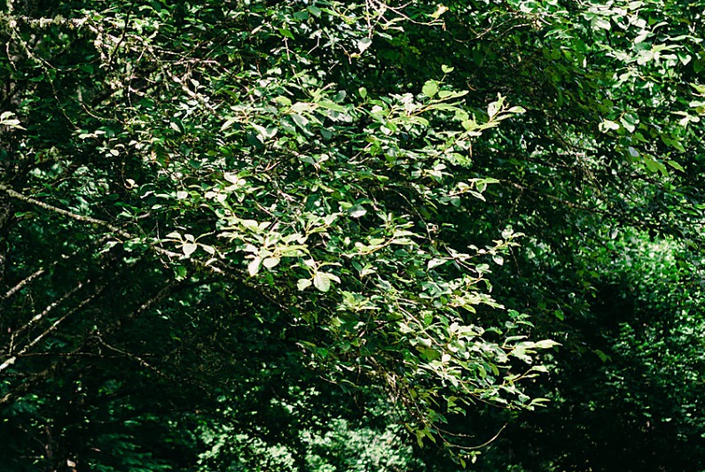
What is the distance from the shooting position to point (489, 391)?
29.8 feet

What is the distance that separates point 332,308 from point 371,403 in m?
4.92

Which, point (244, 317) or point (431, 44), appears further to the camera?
point (244, 317)

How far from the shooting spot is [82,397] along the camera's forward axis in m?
19.5

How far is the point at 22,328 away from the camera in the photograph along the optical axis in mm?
14016

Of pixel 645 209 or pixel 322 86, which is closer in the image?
pixel 322 86

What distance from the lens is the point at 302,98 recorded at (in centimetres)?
1011

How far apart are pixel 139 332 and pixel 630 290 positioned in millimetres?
7504

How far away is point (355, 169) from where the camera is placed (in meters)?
9.37

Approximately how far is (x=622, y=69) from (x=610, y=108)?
24.3 inches

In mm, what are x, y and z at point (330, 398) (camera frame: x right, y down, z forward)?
(-321, 2302, 18633)

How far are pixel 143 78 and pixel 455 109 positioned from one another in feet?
8.16

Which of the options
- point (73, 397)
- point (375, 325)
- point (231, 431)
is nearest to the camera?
point (375, 325)

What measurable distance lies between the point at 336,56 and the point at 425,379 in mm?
3219

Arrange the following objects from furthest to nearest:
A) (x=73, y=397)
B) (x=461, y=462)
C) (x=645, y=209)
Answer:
(x=73, y=397) → (x=645, y=209) → (x=461, y=462)

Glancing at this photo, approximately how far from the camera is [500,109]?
9.88 m

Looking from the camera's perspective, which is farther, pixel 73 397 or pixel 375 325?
pixel 73 397

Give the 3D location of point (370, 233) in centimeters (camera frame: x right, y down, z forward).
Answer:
(12, -2, 928)

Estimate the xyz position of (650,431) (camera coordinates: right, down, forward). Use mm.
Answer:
(4224, 2822, 19674)

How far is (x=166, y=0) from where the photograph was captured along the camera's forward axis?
36.2 feet

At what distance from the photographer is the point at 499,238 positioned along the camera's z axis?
42.2 ft

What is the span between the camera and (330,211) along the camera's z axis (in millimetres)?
9073

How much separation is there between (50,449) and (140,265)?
869cm
